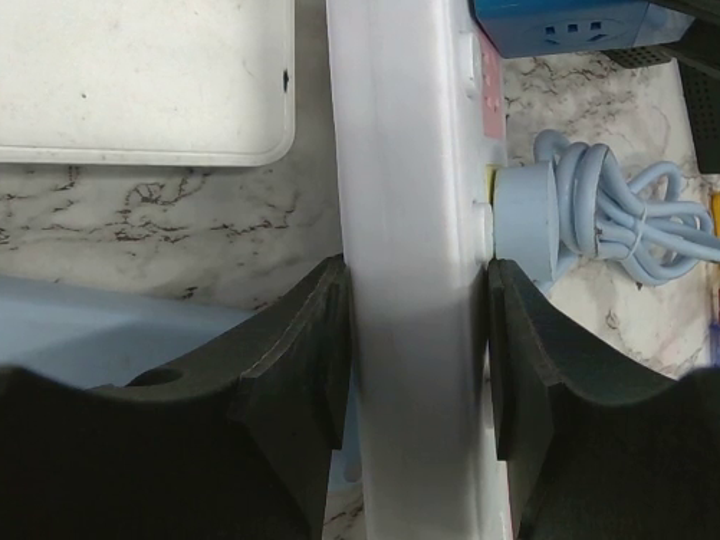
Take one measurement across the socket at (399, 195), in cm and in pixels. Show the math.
True size: about 3.8 cm
Opposite edges: (339, 200), (486, 190)
Apparent size = sqrt((486 - 339)^2 + (200 - 190)^2) = 147 px
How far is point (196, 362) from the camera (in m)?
0.080
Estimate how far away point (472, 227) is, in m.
0.133
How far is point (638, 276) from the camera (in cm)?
26.4
